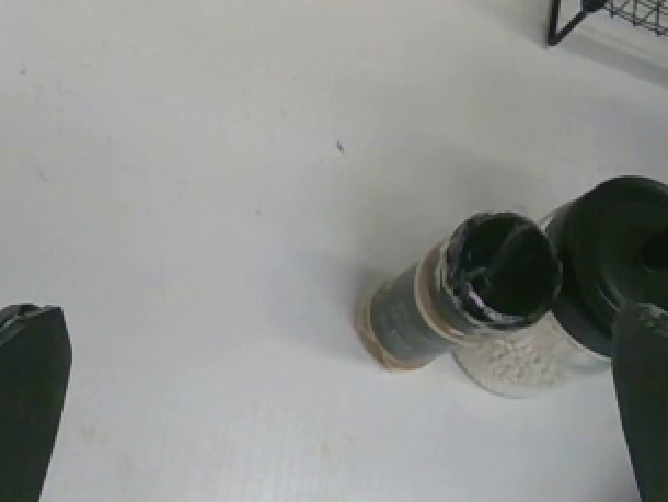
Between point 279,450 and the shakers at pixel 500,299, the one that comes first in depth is the shakers at pixel 500,299.
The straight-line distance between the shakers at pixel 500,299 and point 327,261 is 11.9 cm.
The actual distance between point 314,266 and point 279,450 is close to 7.8 cm.
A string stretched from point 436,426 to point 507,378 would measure 3.6 cm.
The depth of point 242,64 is 42.7 cm.
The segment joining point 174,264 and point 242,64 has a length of 9.9 cm.
